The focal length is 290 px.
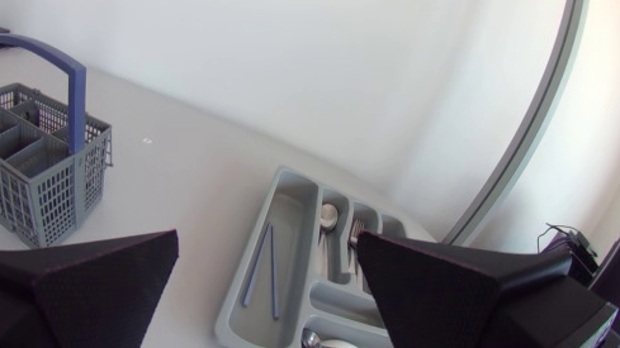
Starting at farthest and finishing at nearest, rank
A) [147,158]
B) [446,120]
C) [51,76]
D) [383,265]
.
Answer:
[446,120] > [51,76] > [147,158] > [383,265]

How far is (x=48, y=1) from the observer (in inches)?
21.34

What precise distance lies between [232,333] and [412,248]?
9.35 inches

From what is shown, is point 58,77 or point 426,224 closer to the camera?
point 58,77

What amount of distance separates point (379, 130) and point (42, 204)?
30.87 inches

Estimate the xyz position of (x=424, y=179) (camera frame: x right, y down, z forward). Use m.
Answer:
(0.369, 0.018, 0.879)

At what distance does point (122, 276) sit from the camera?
0.07 metres

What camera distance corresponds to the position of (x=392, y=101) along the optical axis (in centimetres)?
76.9

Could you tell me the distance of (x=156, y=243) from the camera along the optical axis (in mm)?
88

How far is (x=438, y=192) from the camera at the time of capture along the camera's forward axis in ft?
2.97

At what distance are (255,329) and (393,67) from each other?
69.7 cm

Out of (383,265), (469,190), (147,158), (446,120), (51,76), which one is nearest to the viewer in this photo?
(383,265)

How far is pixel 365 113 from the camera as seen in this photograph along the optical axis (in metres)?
0.78

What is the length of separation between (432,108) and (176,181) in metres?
0.70

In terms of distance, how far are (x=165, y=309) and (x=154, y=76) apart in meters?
0.69

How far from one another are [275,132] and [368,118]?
0.867 feet

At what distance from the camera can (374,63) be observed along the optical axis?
2.362 ft

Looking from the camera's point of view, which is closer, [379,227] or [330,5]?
[379,227]

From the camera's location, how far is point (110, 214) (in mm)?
321

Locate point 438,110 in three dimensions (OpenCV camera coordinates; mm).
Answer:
(382, -181, 780)

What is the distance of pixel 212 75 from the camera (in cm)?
72.3

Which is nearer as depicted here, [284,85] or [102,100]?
[102,100]

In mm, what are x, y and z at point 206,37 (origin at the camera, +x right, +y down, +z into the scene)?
(-270, -368, 674)
